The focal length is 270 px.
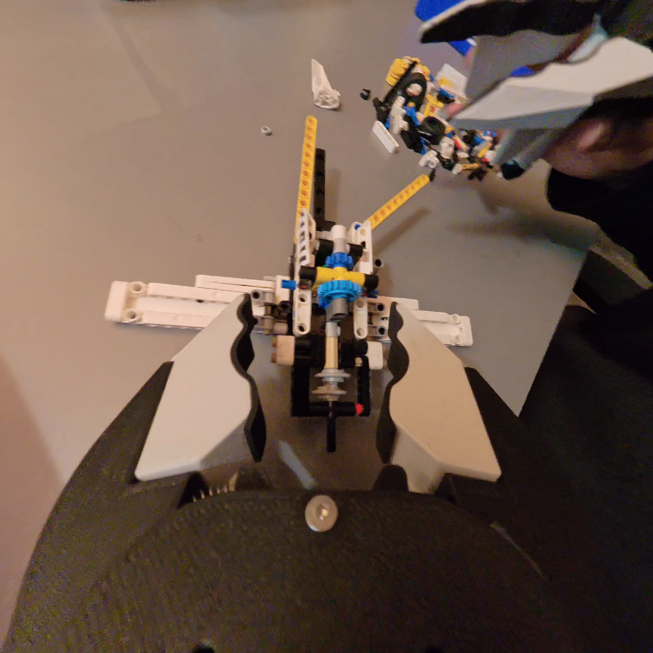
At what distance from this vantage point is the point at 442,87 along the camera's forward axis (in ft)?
1.20

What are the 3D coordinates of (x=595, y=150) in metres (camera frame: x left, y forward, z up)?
(-0.182, 0.186, 0.119)

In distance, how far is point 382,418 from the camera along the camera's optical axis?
84mm

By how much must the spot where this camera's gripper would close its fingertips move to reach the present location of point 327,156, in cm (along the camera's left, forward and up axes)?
(-0.1, 10.7, 14.6)

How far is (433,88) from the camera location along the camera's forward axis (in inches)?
14.13

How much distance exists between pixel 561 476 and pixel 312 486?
162 mm

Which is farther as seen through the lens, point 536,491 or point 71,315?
point 71,315

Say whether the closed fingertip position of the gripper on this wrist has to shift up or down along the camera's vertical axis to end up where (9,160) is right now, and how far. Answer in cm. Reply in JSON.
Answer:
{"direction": "up", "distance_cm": 9.2}

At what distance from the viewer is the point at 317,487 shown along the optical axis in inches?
5.79

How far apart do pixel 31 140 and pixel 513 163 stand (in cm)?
35.4

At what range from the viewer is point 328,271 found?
134mm

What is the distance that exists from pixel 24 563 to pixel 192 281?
0.14 metres

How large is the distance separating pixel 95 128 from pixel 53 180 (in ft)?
0.19

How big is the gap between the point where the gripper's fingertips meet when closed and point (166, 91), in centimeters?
25.0

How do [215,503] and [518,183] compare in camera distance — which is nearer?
[215,503]

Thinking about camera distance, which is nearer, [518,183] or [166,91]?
[166,91]

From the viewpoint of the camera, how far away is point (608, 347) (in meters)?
0.21

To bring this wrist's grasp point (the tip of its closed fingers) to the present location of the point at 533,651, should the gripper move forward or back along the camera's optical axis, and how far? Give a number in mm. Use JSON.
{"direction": "back", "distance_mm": 116}

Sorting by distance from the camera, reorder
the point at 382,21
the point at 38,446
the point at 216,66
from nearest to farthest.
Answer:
the point at 38,446
the point at 216,66
the point at 382,21

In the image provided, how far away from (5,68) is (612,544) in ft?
1.64

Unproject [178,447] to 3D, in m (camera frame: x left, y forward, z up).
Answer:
(0.035, 0.065, -0.029)

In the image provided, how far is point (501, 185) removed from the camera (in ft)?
1.05

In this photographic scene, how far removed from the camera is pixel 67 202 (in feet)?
0.57

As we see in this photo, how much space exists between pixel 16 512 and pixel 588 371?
344 mm

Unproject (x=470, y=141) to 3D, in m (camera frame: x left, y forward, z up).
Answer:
(-0.175, 0.333, 0.224)

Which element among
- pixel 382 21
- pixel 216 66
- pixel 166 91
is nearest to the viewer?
pixel 166 91

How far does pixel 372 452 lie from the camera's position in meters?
0.16
